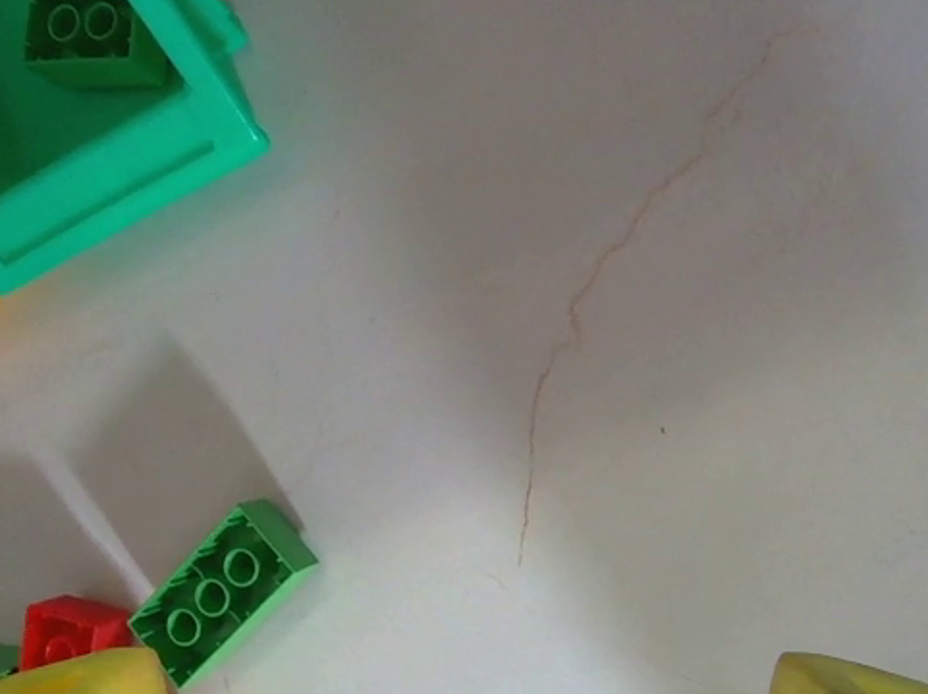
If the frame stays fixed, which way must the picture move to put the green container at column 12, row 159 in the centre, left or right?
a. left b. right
b.

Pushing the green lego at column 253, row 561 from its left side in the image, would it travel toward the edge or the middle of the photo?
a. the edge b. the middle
b.

